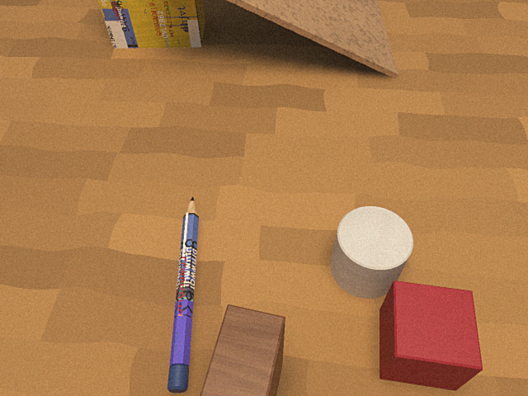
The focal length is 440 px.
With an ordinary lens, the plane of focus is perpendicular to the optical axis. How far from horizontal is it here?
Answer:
about 37 deg
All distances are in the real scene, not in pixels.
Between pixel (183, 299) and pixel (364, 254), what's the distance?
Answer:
about 96 mm
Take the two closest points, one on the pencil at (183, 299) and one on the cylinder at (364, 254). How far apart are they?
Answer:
about 76 mm
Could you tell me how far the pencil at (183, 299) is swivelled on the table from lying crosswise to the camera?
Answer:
about 88 deg
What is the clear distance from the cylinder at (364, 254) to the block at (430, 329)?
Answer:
about 7 mm
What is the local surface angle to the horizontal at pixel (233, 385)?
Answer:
about 0 deg
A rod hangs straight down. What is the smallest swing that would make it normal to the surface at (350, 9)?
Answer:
about 28 deg
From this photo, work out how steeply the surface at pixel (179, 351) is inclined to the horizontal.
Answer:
about 2 deg
